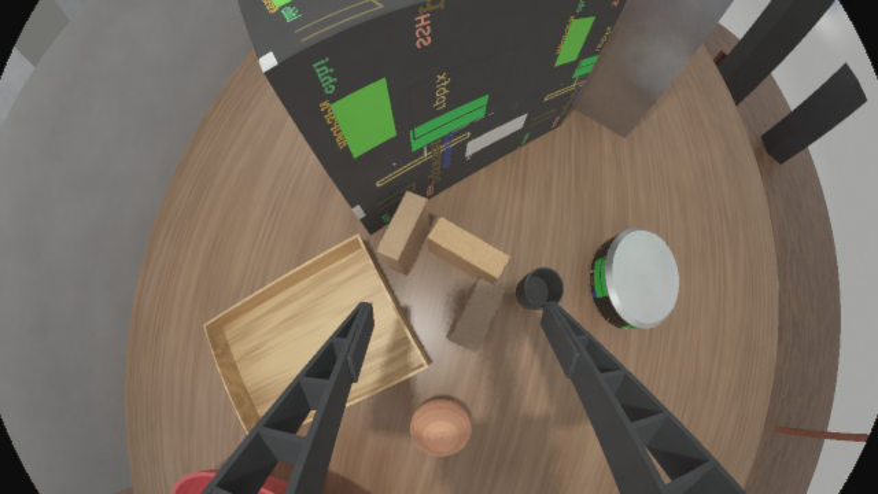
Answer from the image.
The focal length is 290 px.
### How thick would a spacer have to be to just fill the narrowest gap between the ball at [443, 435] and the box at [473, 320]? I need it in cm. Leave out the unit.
4

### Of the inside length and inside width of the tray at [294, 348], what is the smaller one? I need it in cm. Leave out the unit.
10

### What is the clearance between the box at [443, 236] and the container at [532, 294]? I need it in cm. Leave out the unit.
2

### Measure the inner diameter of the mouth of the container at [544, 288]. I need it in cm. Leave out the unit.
3

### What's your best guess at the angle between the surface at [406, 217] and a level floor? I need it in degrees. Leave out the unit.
1

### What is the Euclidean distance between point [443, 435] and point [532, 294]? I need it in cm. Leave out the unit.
13

